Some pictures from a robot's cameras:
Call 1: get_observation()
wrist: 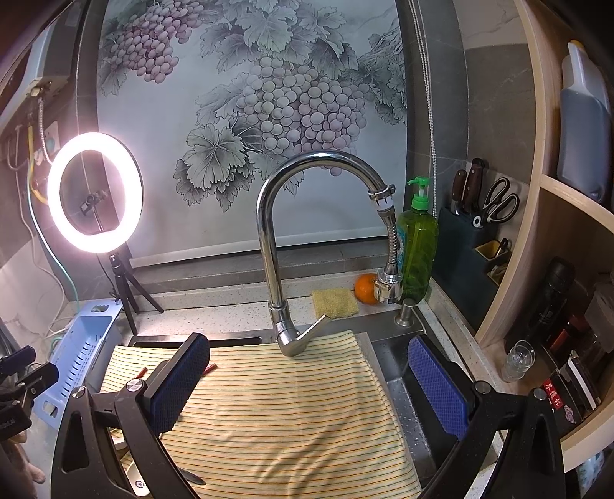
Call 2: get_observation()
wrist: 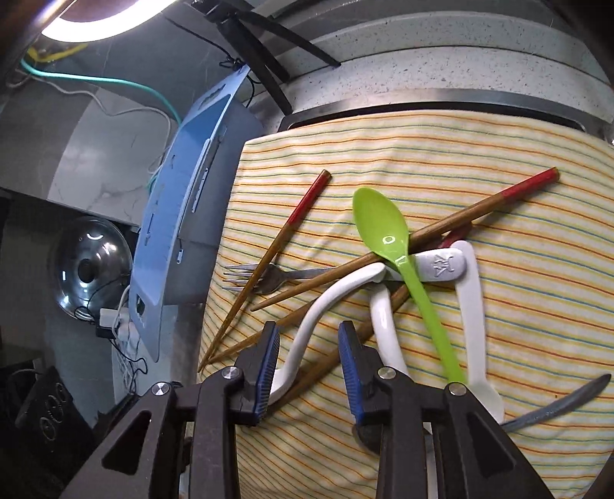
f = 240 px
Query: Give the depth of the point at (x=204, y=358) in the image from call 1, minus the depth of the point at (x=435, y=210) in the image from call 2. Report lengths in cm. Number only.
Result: -2.0
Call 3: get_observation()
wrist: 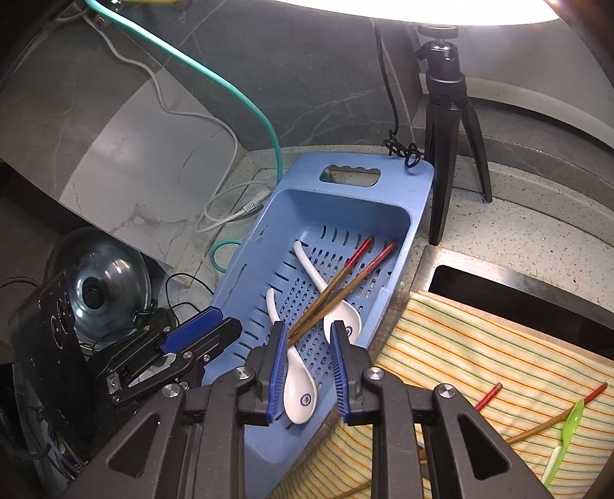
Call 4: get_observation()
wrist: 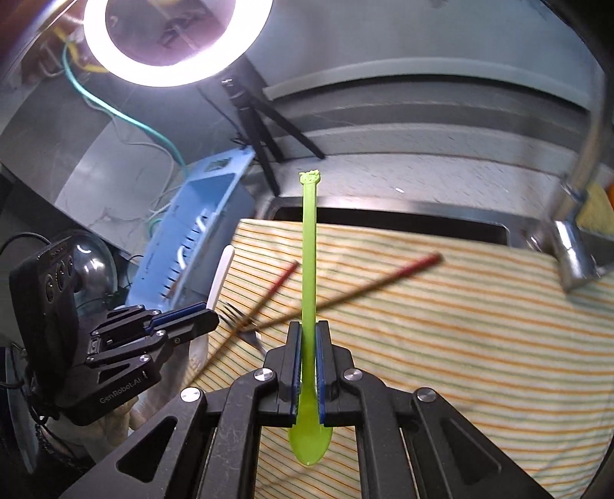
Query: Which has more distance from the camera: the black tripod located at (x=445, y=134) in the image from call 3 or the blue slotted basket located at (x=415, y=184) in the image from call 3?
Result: blue slotted basket
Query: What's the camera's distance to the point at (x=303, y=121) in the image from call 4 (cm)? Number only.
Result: 34.1
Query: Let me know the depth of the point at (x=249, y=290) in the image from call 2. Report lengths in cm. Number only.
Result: 18.5
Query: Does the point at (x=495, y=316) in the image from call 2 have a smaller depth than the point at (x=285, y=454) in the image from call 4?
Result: yes
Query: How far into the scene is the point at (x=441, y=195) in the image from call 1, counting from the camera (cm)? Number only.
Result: 47.6
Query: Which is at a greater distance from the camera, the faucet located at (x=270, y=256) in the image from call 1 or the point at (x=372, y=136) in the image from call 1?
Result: point at (x=372, y=136) in the image from call 1
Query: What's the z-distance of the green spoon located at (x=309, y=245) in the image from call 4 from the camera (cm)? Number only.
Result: 13.6
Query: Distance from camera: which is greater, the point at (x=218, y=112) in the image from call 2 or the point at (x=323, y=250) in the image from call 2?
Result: point at (x=218, y=112) in the image from call 2
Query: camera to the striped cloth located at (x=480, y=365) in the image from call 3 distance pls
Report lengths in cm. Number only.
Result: 15.1
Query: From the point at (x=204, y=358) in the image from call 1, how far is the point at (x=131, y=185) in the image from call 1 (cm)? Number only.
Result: 40.7
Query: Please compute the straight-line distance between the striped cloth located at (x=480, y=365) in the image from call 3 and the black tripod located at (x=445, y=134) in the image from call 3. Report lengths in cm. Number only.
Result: 19.3
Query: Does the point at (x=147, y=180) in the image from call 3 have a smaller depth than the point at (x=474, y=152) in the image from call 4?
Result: no
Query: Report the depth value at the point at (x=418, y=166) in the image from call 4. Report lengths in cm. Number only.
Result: 29.4
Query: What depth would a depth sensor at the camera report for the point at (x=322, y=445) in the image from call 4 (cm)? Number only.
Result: 9.9
